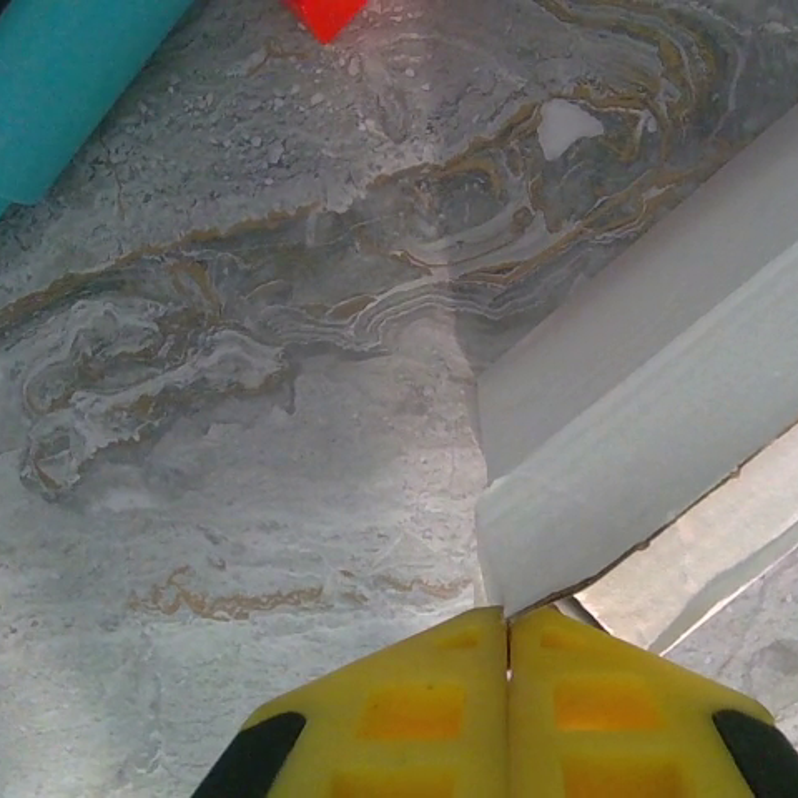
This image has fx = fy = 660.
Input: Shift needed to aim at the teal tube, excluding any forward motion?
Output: 0.131m left, 0.076m up
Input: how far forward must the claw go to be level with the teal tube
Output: 0.136m
